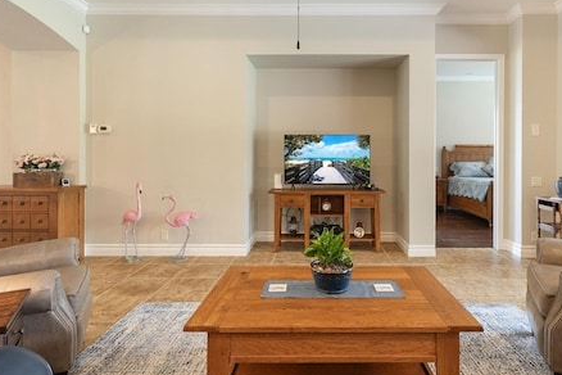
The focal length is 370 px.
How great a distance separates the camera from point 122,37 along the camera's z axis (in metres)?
4.25

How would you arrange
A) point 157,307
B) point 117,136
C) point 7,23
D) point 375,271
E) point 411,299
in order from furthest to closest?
point 117,136 > point 7,23 > point 157,307 > point 375,271 > point 411,299

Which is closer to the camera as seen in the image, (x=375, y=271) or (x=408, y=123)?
(x=375, y=271)

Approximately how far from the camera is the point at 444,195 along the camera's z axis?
24.1ft

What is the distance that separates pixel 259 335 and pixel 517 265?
3445 mm

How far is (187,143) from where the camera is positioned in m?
4.33

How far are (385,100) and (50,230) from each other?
405cm

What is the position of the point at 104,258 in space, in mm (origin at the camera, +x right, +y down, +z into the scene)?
(-1959, 775, 4421)

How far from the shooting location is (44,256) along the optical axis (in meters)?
2.32

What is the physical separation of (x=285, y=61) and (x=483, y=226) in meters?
4.20

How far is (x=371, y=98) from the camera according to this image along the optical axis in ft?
15.4

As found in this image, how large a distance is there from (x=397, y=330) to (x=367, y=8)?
357 cm

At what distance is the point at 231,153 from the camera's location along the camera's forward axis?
14.1ft

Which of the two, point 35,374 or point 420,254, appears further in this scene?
point 420,254

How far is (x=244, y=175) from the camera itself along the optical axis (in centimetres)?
431

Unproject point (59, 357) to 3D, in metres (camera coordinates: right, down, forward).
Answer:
(-1.04, 0.80, 1.94)

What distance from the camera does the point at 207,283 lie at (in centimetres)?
357

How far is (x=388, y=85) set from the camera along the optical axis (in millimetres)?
4665

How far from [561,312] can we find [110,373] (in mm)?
2301

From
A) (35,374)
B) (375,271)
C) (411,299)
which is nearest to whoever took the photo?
(35,374)

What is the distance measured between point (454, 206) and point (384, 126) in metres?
3.21

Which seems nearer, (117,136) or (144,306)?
(144,306)

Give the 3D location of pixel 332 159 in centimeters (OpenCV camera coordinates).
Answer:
(65, -35, 446)
